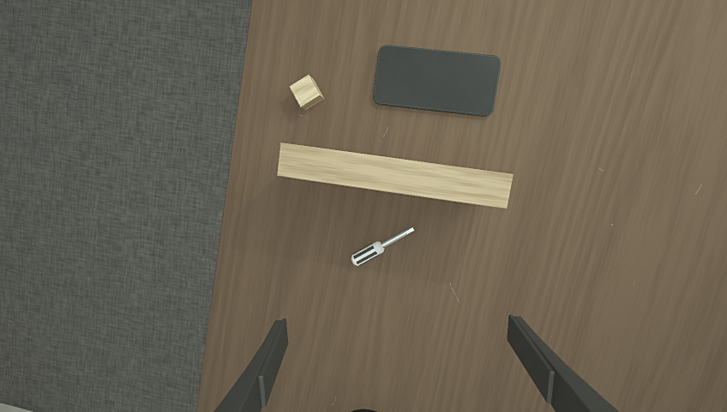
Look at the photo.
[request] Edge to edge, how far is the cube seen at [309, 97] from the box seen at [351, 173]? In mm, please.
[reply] 48 mm
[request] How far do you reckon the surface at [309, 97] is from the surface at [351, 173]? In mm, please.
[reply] 136 mm
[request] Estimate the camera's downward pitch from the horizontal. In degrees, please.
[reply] 81°
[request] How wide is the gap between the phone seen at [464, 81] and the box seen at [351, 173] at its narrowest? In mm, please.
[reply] 65 mm
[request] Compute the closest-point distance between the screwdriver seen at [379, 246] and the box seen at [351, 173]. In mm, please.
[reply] 47 mm
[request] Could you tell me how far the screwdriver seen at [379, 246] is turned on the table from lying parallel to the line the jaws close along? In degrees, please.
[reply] 29°
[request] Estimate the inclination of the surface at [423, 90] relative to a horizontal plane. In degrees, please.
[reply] 0°
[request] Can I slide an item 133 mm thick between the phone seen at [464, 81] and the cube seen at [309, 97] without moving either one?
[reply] no
